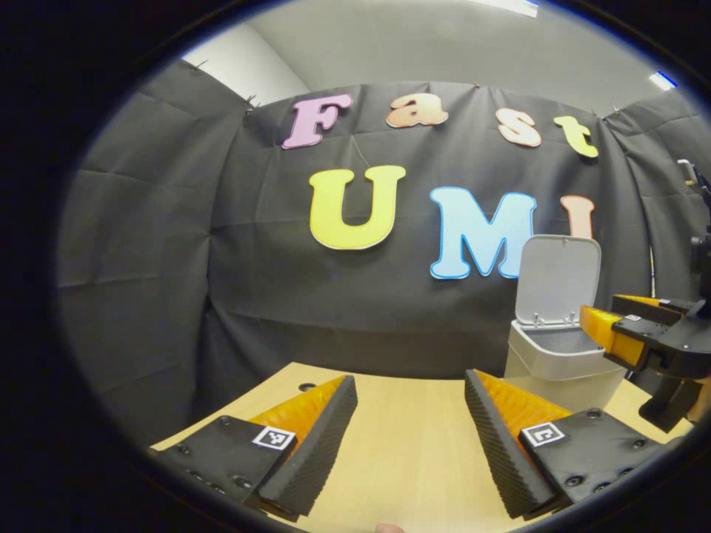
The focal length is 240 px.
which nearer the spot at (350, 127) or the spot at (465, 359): The spot at (465, 359)
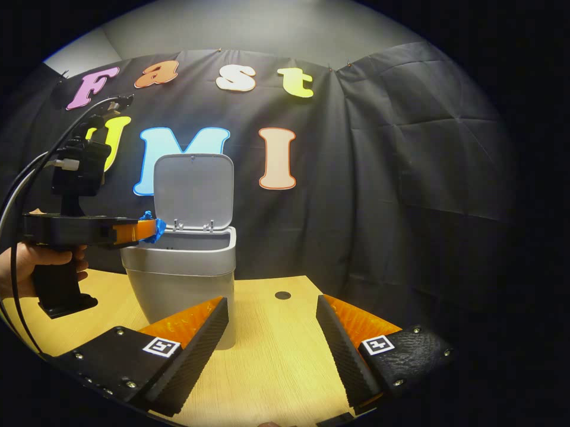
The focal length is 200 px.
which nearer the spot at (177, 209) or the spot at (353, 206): The spot at (177, 209)
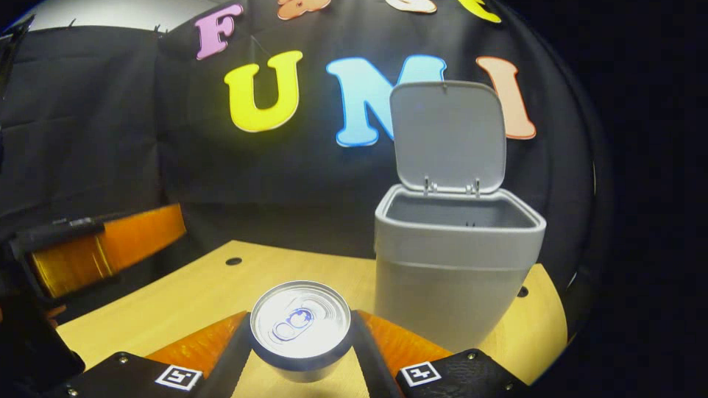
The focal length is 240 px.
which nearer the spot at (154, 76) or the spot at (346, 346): The spot at (346, 346)
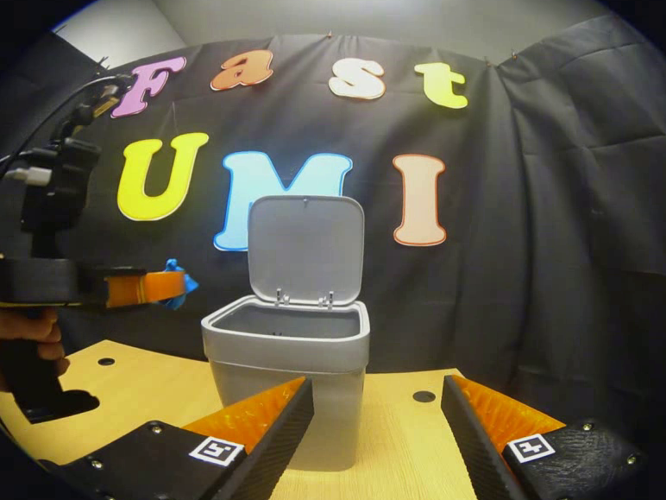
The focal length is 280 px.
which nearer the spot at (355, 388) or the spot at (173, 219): The spot at (355, 388)
